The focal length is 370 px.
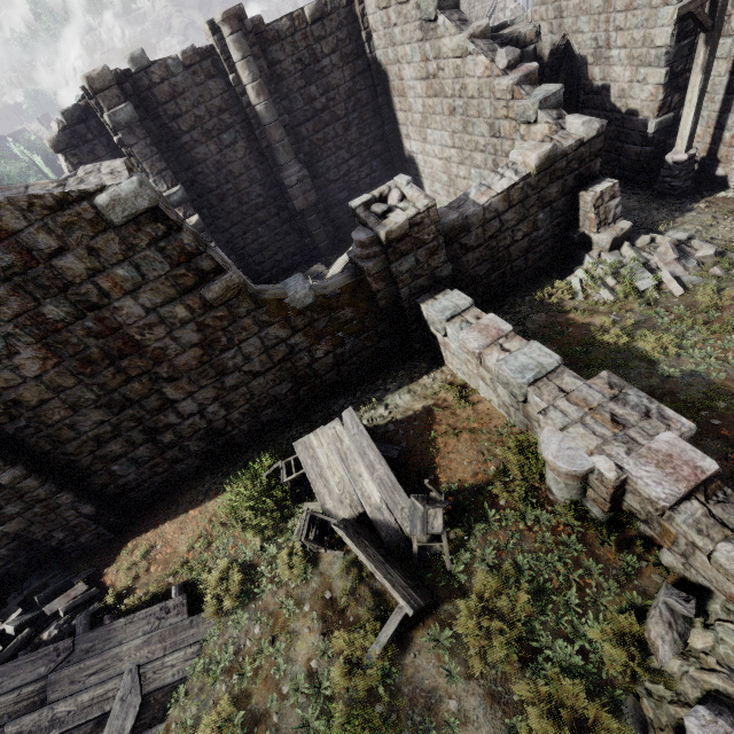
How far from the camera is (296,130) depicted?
14.0 metres

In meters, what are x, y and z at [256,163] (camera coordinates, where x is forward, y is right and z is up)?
(14.09, -4.25, 7.82)

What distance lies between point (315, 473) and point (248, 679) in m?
3.16

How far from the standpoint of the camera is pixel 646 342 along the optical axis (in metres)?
7.16

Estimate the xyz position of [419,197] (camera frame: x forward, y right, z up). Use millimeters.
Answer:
(7430, 1056, 3425)

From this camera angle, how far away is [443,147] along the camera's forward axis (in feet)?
41.6

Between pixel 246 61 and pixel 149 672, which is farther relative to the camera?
pixel 246 61

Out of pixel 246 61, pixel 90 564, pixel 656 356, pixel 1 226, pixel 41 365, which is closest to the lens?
pixel 1 226

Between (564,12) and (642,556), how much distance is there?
1601 cm

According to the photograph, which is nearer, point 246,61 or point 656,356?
point 656,356

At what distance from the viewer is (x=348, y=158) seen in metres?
15.3

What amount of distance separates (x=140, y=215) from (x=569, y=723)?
865 cm

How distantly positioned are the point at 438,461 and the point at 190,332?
5.37 m

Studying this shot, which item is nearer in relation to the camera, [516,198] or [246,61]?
[516,198]

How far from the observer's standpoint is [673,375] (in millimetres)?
6641

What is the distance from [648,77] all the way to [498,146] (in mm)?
4617

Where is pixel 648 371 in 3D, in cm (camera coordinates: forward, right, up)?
(688, 528, -8)

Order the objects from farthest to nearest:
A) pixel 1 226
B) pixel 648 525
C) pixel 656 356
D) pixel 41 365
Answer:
1. pixel 656 356
2. pixel 41 365
3. pixel 1 226
4. pixel 648 525

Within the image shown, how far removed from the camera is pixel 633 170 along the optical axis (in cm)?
1213

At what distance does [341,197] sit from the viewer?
16.1m

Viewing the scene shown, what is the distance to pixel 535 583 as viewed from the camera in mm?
5055

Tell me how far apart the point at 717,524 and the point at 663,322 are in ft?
16.1

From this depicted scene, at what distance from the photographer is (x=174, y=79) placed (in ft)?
39.0
